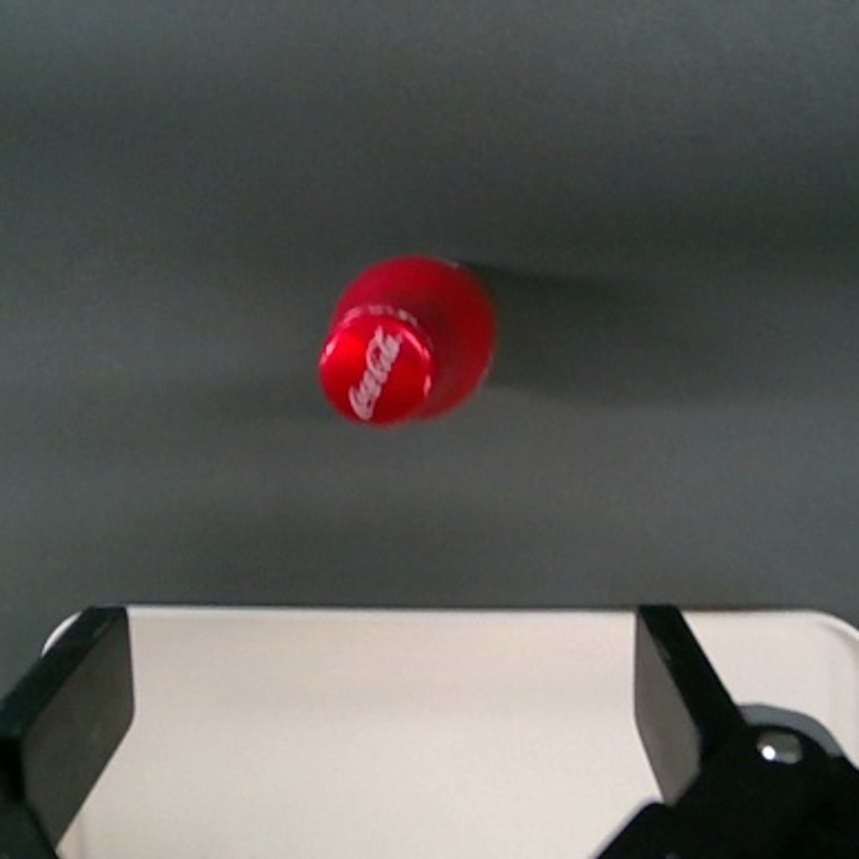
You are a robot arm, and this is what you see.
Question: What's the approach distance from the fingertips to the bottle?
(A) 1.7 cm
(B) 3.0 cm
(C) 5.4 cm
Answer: (C)

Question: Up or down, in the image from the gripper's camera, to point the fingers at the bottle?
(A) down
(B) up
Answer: (B)

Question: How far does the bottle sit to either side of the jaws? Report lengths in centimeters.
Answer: Right 0.5 cm

